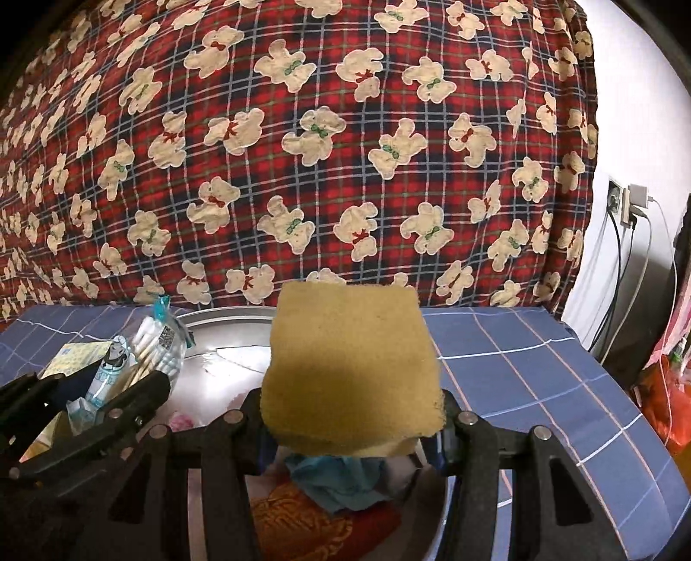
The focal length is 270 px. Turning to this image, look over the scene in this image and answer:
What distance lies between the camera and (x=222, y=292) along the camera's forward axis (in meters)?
0.354

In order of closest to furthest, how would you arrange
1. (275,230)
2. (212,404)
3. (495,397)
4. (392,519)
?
(392,519) < (212,404) < (495,397) < (275,230)

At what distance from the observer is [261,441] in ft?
0.221

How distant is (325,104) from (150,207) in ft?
0.847

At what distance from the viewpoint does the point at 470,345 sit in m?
0.317

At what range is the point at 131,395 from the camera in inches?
3.32

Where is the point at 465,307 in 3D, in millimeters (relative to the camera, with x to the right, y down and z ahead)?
(186, 17, 395)

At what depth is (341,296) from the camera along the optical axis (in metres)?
0.102

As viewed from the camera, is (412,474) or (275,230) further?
(275,230)

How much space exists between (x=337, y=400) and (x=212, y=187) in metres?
0.306

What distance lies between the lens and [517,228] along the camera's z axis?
347mm

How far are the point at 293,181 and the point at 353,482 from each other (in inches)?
11.98

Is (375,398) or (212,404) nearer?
(375,398)

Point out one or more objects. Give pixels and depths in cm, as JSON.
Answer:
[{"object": "teal cloth", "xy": [341, 479], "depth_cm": 11.7}, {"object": "blue checked bed sheet", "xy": [540, 367], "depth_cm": 26.8}, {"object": "red-orange fabric", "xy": [311, 522], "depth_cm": 9.5}]

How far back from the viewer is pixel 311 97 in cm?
24.1

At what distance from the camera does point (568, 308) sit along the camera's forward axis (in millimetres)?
449

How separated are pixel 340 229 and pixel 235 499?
12.63 inches

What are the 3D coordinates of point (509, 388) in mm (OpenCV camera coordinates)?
(179, 101, 244)
